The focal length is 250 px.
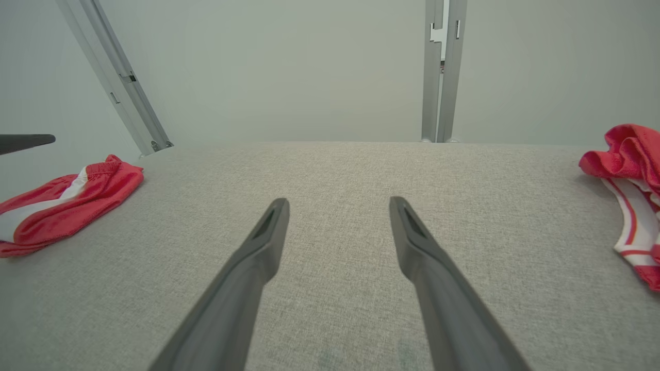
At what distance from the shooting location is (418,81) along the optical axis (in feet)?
1.97

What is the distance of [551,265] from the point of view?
0.18 m

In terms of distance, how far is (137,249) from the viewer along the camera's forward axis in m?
0.27

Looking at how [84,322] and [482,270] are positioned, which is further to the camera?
[84,322]

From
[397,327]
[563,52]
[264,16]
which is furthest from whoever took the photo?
[264,16]

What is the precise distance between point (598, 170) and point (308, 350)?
0.974 feet

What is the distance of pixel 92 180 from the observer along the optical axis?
0.36 meters

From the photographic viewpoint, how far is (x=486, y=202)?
24.1cm

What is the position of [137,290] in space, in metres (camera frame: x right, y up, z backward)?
(-0.174, -0.095, -0.224)

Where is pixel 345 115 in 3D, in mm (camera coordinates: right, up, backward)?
(40, 190, -705)

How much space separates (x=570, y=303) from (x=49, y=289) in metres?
0.45

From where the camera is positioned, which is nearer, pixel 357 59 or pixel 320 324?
pixel 320 324

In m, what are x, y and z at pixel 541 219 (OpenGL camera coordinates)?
(0.179, -0.030, -0.214)

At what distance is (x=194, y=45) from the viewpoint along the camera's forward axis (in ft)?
2.41

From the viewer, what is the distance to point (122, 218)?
326mm

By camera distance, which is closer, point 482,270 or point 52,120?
point 482,270

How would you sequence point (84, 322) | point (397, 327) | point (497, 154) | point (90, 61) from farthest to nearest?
1. point (90, 61)
2. point (497, 154)
3. point (84, 322)
4. point (397, 327)

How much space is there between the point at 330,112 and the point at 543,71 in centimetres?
48.2

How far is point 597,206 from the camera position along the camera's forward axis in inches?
8.56

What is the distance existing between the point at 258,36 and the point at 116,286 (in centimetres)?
64.8

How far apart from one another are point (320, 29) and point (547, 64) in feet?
1.60

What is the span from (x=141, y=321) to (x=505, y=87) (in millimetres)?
710

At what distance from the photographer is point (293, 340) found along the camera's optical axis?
0.17 m
